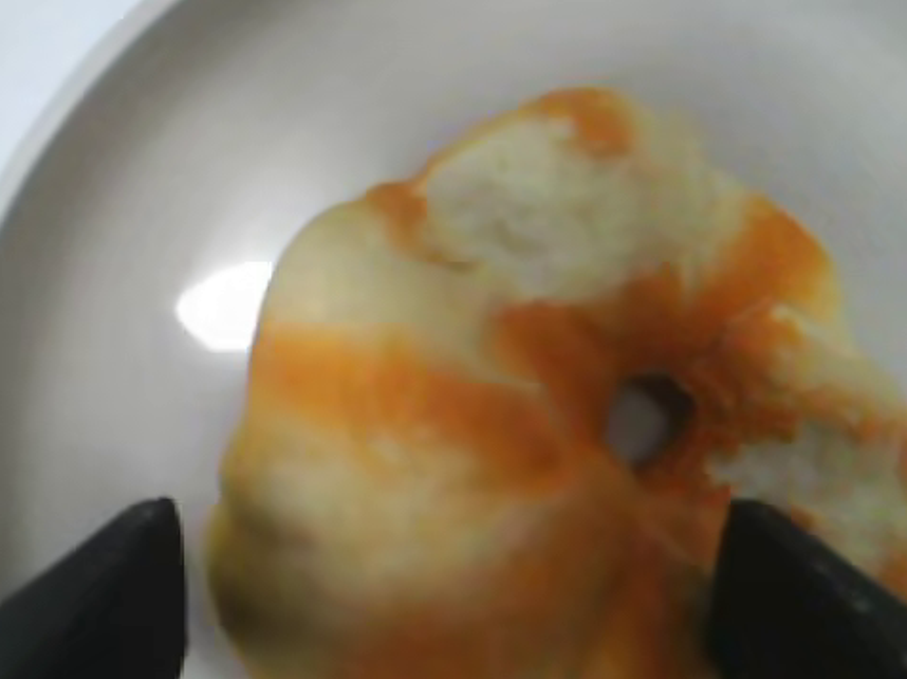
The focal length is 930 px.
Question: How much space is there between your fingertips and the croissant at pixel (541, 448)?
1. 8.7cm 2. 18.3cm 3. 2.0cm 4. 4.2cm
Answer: 3

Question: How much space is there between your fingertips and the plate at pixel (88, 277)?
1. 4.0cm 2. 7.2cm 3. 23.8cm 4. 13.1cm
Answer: 2

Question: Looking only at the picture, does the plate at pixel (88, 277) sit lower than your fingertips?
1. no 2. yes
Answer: 1

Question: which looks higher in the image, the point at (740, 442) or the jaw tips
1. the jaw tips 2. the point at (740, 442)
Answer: 2

